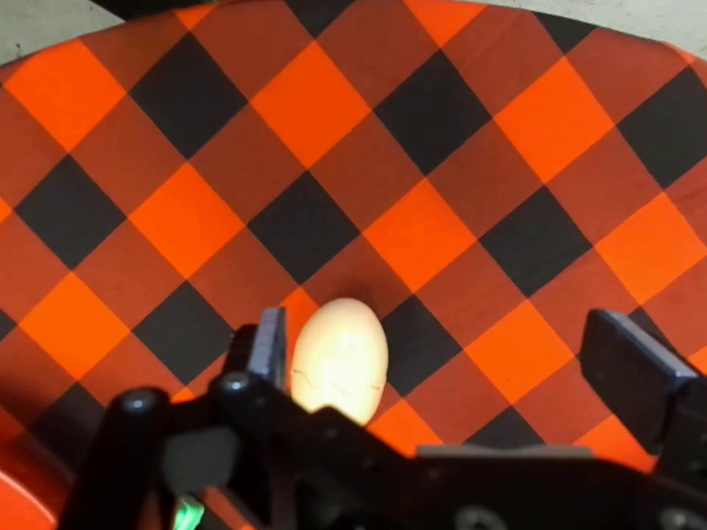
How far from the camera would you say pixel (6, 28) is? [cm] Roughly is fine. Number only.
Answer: 91
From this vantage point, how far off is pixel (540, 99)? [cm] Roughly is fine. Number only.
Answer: 25
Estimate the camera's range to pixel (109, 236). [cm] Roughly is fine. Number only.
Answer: 26
